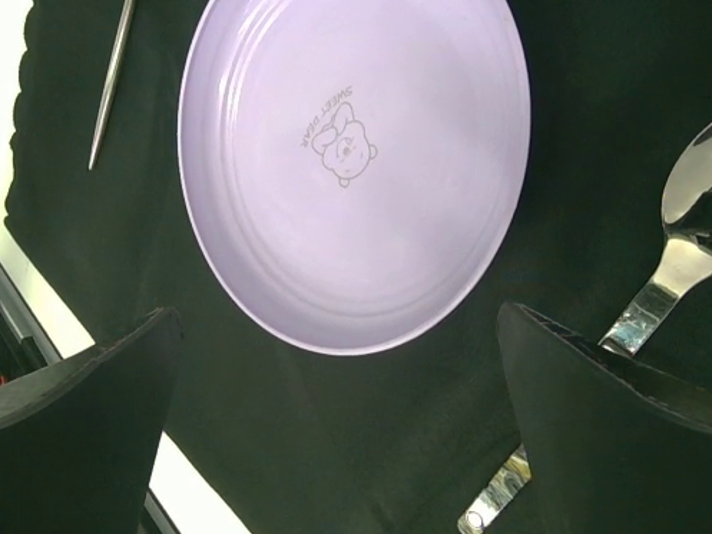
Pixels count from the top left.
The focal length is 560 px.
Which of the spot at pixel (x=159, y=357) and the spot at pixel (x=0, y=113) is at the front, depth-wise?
spot at pixel (x=159, y=357)

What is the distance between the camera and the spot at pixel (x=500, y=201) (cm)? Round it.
23

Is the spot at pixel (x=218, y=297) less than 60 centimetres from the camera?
Yes.

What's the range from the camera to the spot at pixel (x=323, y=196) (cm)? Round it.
29

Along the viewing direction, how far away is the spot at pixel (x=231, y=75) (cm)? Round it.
31

